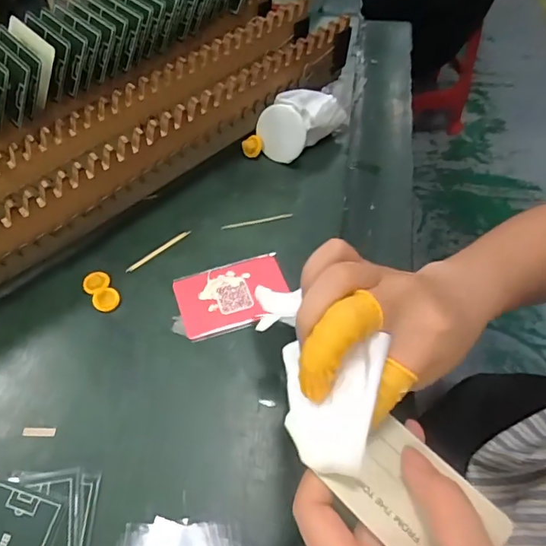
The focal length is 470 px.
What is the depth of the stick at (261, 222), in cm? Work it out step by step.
Opposite edges: (220, 229), (292, 215)
Physical span ≈ 6.4 cm
Apparent span = √((292 - 220)² + (229 - 215)²) = 73 px
Depth = focal length · physical span / apparent span = 470 · 6.4 / 73 = 41.2 cm
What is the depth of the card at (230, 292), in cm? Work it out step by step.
Opposite edges: (179, 314), (287, 282)
Physical span ≈ 8.8 cm
Apparent span = √((287 - 179)² + (314 - 282)²) = 113 px
Depth = focal length · physical span / apparent span = 470 · 8.8 / 113 = 36.6 cm
